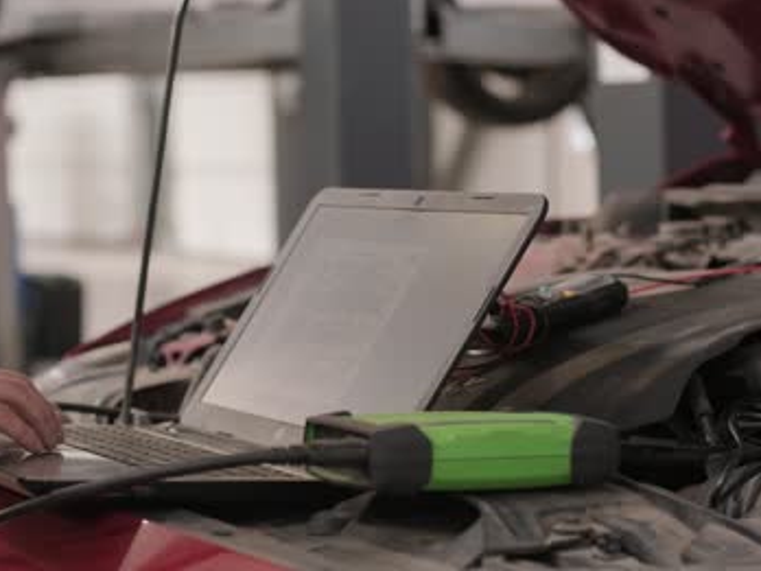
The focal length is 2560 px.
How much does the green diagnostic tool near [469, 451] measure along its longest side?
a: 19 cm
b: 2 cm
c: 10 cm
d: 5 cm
a

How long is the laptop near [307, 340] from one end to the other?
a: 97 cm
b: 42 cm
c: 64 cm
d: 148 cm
b

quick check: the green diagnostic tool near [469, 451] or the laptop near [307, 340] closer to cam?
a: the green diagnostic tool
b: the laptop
a

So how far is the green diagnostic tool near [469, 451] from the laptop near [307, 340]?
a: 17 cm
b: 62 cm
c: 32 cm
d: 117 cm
c

